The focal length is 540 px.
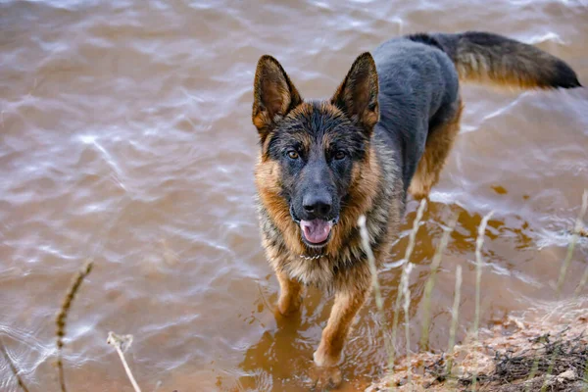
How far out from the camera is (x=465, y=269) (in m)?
5.25

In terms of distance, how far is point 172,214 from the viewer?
18.3ft

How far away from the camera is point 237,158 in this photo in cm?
614

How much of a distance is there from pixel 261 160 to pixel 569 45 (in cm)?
600

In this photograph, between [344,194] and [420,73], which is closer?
[344,194]

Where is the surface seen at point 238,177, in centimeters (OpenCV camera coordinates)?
(-61, -20, 596)

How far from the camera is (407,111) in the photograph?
4734mm

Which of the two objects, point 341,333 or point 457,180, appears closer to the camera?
point 341,333

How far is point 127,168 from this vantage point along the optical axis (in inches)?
233

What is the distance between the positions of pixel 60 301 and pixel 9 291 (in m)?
0.48

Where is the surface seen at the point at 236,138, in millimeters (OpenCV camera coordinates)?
(-673, -673, 6348)

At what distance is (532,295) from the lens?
4953 mm

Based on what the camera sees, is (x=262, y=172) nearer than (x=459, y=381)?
No

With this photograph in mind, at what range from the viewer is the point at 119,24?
751cm

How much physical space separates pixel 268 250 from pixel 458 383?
66.7 inches

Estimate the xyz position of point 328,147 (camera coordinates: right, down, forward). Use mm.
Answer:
(239, -333, 3715)

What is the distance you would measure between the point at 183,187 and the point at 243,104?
58.5 inches

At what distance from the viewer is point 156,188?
577 centimetres

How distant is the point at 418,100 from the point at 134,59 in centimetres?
409

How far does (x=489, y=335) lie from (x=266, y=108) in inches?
104

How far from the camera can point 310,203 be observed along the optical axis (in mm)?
3389

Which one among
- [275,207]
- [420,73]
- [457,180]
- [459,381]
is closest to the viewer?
[459,381]

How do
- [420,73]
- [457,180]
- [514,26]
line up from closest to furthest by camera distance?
1. [420,73]
2. [457,180]
3. [514,26]
